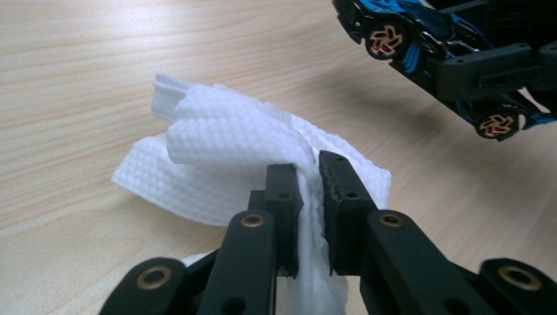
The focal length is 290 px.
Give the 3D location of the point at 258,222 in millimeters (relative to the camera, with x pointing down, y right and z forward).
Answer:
(16, -5, 69)

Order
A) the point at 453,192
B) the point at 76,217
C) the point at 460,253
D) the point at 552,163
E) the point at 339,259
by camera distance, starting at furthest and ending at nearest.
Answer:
the point at 552,163
the point at 453,192
the point at 460,253
the point at 76,217
the point at 339,259

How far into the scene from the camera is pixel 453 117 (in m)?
0.261

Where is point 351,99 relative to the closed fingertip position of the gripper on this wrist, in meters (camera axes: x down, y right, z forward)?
(-0.055, 0.049, 0.115)

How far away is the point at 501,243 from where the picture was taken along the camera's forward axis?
197 mm

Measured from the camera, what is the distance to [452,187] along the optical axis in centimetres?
21.1

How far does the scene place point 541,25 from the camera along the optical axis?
0.170 metres

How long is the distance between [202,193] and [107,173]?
65 mm

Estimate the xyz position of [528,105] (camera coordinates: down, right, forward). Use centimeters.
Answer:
(-3.0, 14.5, 16.4)

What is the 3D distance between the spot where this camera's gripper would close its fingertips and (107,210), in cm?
9.4

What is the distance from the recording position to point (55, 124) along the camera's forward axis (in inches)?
5.78

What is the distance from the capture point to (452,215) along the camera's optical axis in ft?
0.644

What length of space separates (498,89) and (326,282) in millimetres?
141

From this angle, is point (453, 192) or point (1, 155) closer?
point (1, 155)

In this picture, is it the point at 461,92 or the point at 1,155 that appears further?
the point at 461,92

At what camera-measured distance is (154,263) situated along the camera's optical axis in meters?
0.058

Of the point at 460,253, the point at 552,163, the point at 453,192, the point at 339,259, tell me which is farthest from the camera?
the point at 552,163

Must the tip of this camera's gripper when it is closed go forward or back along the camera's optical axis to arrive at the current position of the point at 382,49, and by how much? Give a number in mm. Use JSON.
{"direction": "forward", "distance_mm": 43}

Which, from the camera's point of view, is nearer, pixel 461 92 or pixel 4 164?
pixel 4 164

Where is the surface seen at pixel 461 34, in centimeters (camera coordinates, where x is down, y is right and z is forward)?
(-7.0, 10.3, 16.0)

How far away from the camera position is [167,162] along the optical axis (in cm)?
11.2

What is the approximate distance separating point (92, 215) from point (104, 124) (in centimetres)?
5.3

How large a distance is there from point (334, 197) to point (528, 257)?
20.8 centimetres

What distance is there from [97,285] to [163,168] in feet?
0.186

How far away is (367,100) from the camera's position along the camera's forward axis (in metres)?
0.234

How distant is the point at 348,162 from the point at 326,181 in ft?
0.038

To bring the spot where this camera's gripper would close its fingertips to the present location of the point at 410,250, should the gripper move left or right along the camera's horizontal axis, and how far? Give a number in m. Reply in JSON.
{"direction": "right", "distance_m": 0.017}
